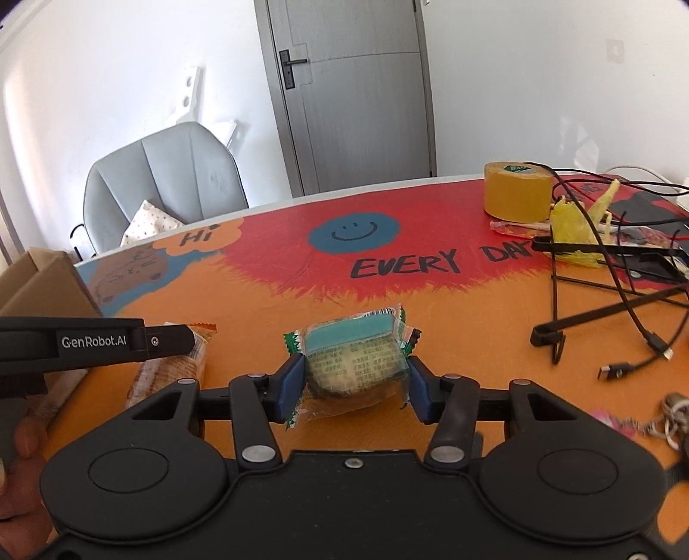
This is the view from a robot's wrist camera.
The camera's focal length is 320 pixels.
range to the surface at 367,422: 15.9 cm
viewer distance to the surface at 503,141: 95.6 cm
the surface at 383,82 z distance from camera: 151.1 cm
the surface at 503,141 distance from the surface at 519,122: 13.9 cm
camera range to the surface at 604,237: 23.4 cm
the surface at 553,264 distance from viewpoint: 23.3 cm
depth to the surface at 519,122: 81.8 cm
